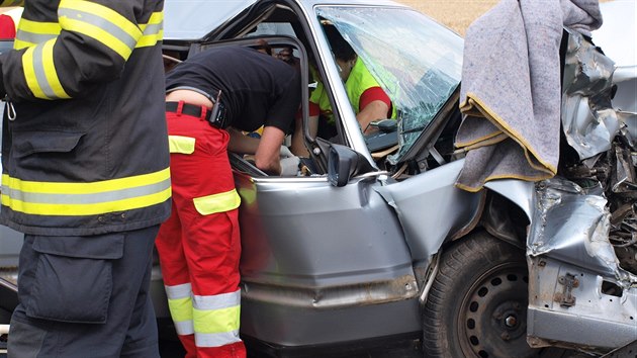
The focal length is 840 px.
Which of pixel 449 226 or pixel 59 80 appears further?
pixel 449 226

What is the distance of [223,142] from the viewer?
10.9 feet

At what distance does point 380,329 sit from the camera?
3.18m

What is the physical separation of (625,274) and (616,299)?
11 centimetres

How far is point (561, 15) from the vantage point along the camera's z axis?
10.2ft

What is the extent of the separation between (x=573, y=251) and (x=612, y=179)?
0.78 meters

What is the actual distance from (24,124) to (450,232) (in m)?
1.62

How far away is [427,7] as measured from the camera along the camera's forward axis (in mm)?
22328

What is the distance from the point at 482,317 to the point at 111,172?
1.65 meters

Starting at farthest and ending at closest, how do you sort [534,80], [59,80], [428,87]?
[428,87] → [534,80] → [59,80]

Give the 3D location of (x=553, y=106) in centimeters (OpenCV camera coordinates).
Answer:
(84, -26, 301)

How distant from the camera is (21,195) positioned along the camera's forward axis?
2.33 meters

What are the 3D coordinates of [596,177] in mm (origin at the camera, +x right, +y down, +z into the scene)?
(1158, -6, 3518)

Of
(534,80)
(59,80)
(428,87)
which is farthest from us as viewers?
(428,87)

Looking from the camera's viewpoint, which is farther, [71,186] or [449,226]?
[449,226]

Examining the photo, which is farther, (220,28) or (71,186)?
(220,28)

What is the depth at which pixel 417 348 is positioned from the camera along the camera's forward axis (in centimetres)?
363

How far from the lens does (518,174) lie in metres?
3.06

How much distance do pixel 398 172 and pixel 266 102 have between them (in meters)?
0.63

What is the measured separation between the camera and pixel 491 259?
3234 mm

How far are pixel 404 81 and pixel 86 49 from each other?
5.88 ft

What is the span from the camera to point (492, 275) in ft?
10.7

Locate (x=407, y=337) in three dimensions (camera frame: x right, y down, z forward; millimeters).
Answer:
(347, 613, 3268)
